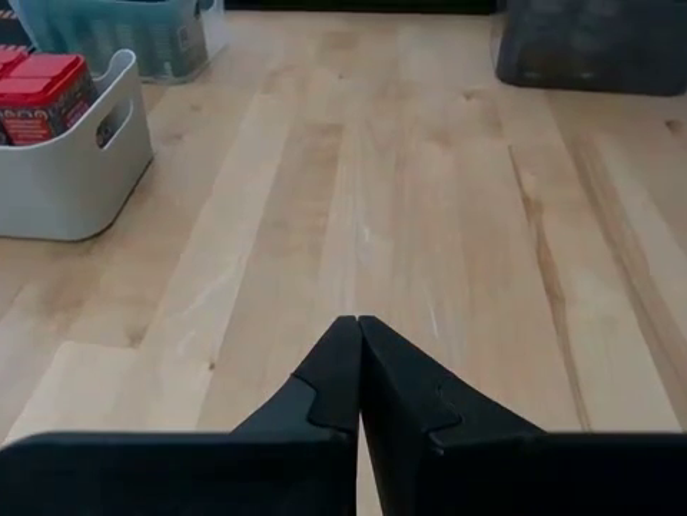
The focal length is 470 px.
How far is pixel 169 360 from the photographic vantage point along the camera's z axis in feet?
0.815

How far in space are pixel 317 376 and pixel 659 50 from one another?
1.662 ft

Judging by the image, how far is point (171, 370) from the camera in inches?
9.62

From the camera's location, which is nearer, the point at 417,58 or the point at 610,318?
the point at 610,318

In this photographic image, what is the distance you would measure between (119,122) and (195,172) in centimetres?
6.7

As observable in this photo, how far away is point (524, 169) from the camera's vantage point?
1.228ft

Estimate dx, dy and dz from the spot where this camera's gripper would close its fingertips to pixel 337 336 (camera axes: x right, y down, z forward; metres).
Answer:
(-0.003, -0.005, -0.019)

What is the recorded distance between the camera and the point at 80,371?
241 mm

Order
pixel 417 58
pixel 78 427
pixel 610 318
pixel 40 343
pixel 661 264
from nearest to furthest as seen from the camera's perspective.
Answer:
pixel 78 427 → pixel 40 343 → pixel 610 318 → pixel 661 264 → pixel 417 58

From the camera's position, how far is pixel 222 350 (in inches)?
9.99

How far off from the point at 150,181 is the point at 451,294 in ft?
0.798

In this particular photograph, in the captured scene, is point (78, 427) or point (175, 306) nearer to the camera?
point (78, 427)

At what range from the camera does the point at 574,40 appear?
0.443 meters

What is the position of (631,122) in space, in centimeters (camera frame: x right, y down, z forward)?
(25.3, -11.9, 42.5)

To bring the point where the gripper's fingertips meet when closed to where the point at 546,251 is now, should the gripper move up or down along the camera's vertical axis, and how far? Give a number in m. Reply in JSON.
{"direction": "up", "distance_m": 0.024}

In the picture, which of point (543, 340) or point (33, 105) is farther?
point (33, 105)

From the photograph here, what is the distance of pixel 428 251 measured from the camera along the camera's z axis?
0.310m

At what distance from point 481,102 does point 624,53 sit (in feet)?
0.439

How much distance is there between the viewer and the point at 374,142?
15.68 inches

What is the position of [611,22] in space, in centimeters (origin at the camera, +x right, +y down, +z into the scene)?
(23.7, -20.9, 42.8)

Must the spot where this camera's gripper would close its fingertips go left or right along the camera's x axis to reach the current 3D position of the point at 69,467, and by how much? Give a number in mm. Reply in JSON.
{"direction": "left", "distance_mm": 22}

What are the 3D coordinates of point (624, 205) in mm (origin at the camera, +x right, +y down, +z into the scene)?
(201, -37, 347)

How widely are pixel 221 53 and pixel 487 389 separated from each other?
462mm

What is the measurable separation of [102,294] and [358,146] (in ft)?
0.758

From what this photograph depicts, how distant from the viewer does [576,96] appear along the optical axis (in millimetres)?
458

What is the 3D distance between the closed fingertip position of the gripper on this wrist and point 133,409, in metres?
0.171

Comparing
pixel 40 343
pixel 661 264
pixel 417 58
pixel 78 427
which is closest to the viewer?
pixel 78 427
